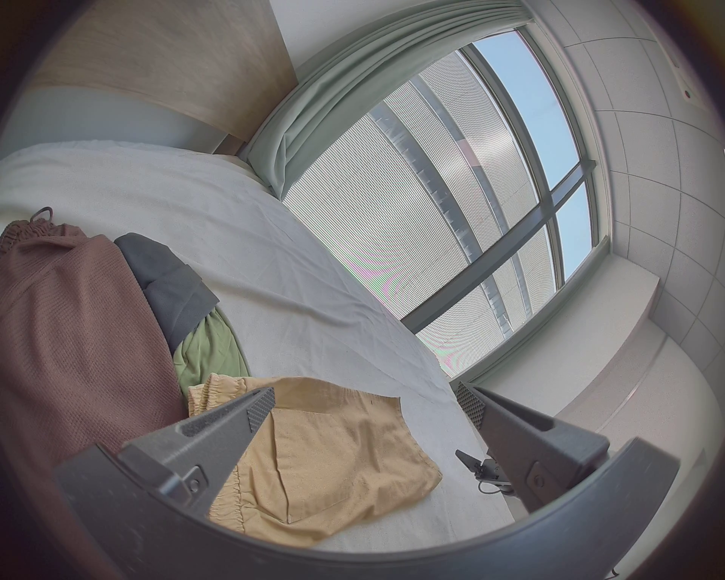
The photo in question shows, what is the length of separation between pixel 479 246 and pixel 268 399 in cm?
167.0

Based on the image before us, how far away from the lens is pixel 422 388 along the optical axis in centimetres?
76.7

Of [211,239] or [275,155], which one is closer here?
[211,239]

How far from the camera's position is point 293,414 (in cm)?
20.5

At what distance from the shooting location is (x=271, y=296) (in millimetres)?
367

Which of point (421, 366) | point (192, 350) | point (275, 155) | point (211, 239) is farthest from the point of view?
point (421, 366)

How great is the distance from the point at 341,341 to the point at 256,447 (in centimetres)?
36.3

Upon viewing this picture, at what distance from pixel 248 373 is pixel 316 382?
0.089 m

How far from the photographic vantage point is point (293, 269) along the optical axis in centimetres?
54.2

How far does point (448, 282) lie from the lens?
4.881 feet

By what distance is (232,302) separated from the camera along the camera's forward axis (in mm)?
282

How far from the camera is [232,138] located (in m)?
0.653

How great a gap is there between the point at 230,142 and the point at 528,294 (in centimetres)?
254.7

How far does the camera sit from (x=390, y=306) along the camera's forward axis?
149.2cm

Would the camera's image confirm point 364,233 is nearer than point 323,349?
No

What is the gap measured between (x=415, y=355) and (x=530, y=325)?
1540mm

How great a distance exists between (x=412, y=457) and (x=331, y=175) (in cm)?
122.2

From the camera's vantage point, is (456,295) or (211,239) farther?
(456,295)

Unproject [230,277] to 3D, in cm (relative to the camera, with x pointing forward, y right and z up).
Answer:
(29.9, -22.8, 2.3)

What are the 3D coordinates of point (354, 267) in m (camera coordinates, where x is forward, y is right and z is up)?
(1.281, -0.052, 0.152)

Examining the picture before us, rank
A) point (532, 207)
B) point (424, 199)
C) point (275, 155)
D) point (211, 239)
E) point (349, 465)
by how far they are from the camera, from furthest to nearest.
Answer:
point (532, 207) → point (424, 199) → point (275, 155) → point (211, 239) → point (349, 465)

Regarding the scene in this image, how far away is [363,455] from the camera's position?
257mm

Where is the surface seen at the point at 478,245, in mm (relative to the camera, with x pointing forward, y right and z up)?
(1380, 917, 353)
